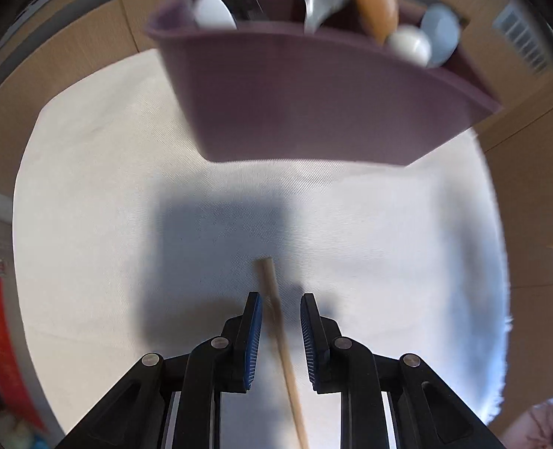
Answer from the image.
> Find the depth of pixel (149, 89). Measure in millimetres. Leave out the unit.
154
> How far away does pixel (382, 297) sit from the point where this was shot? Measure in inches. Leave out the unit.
5.4
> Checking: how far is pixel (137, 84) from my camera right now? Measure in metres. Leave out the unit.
0.155
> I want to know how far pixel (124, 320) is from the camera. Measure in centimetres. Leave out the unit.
11.8
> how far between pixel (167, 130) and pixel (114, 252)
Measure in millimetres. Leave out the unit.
95
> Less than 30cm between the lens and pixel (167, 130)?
yes
